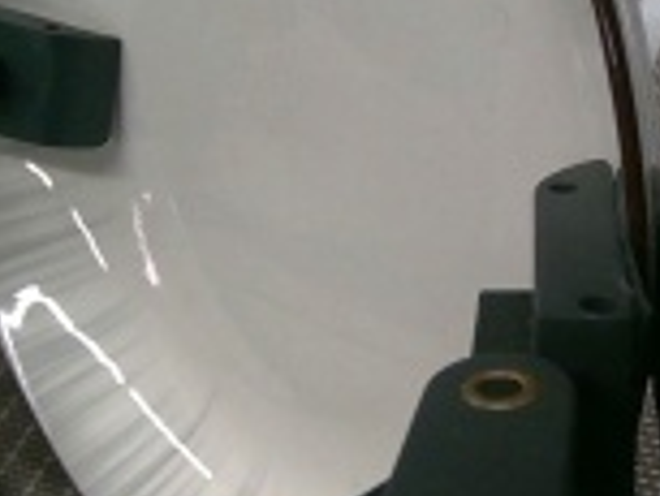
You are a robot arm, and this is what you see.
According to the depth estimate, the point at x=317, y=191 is 17.7 cm from the camera.
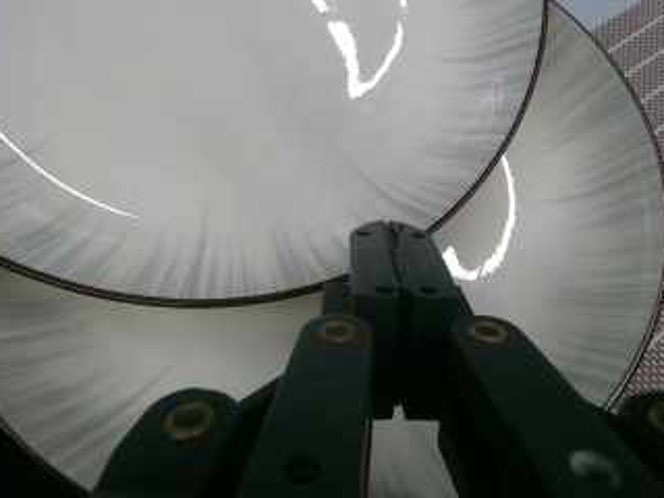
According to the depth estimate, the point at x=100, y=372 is 11.9 cm from the camera.
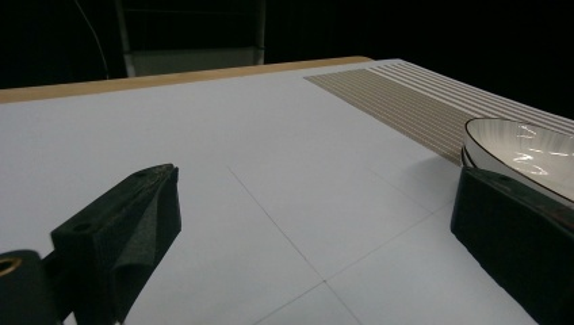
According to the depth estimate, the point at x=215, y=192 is 23.8 cm from the camera.
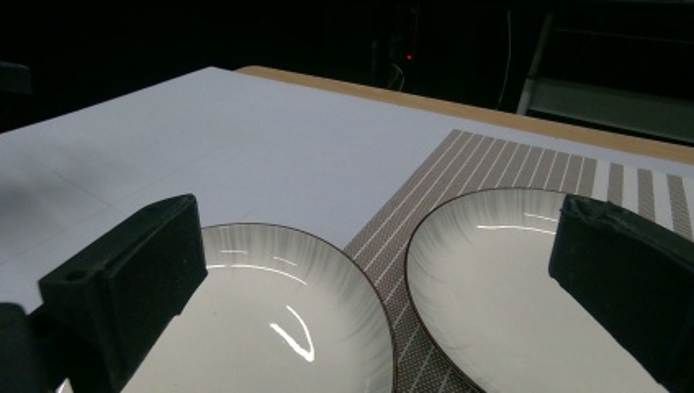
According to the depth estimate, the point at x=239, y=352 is 19.8 cm from the camera.
